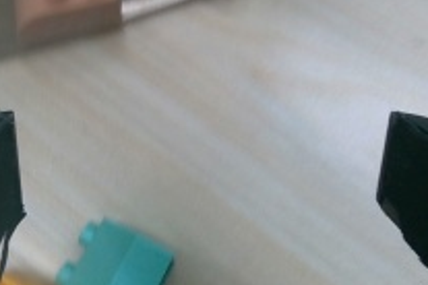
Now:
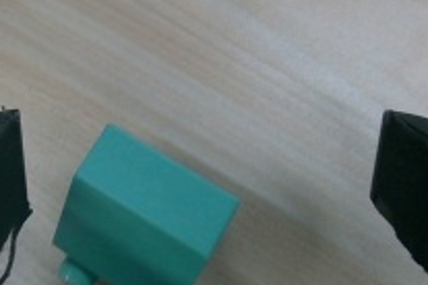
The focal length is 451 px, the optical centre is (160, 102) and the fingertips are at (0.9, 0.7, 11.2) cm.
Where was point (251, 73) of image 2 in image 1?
[269, 140]
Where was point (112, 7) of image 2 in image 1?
[174, 83]
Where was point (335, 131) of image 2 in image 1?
[327, 188]
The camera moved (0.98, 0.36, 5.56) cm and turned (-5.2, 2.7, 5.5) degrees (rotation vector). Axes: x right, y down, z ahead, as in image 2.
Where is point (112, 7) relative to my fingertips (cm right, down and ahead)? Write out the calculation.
Same point in image 1: (174, 83)
Lens distortion: small
Without the rotation = (174, 83) rotated by (5.2, -2.7, -5.5) degrees = (149, 42)
Parallax in x = 149 - 112 = 37 px
Pixels from centre = 149 - 160 = -11 px
Depth = (focal length * move right - pixels from centre * move ahead) / parallax = (451 * 0.98 - (-11) * 5.56) / 37 = (441.98 - (-61.16)) / 37 = 503.14 / 37 = 13.6 cm
Right of the camera = (x - centre x) * depth / focal length = (112 - 160) * 13.6 / 451 = -1.4 cm
Down from the camera = (y - centre y) * depth / focal length = (7 - 102) * 13.6 / 451 = -2.9 cm
Offset = (right, down, depth) - fingertips = (-1.4, -2.9, 13.6) - (0.9, 0.7, 11.2) = (-2.3, -3.6, 2.4) cm
Between the fingers? no
